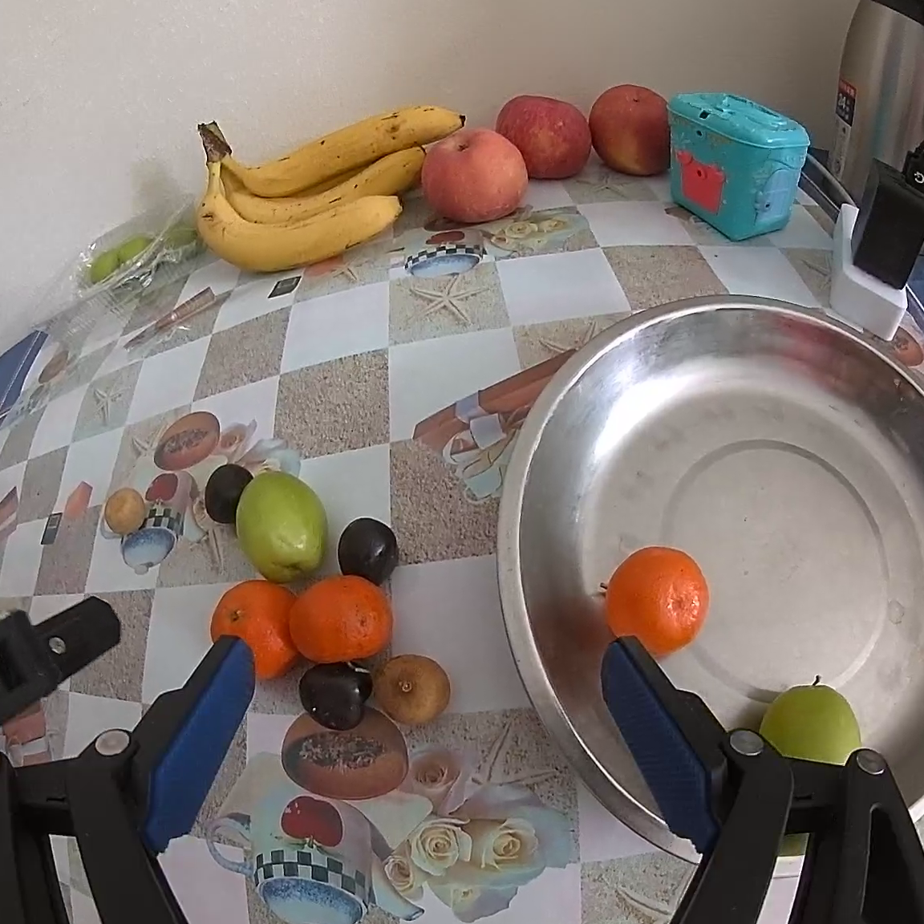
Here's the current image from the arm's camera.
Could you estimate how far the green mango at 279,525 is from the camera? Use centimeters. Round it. The camera is 19 cm from the green mango at 279,525.
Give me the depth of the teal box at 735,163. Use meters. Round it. Maybe 0.19 m.
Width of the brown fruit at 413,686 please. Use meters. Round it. About 0.03 m across.
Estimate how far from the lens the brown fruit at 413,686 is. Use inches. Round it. It's about 6 in away.
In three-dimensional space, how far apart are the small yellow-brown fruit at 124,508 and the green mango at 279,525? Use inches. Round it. The distance is about 5 in.
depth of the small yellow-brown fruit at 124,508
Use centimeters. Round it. 24 cm, roughly.
